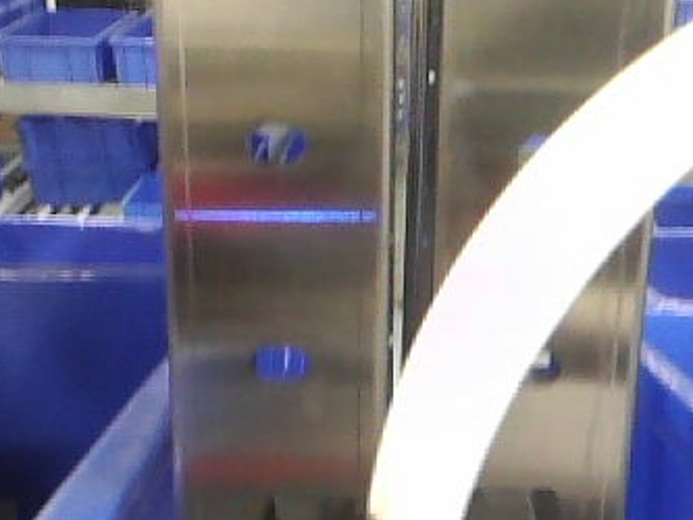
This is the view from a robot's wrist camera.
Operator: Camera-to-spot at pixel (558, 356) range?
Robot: 0.228 m
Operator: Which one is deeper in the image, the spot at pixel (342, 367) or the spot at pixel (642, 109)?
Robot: the spot at pixel (342, 367)
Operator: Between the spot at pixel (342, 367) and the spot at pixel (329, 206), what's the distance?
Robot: 0.041 m
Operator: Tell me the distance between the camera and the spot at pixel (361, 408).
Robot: 0.249 m
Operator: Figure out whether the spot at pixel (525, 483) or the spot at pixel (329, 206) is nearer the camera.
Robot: the spot at pixel (329, 206)
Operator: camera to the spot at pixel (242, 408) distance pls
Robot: 0.245 m
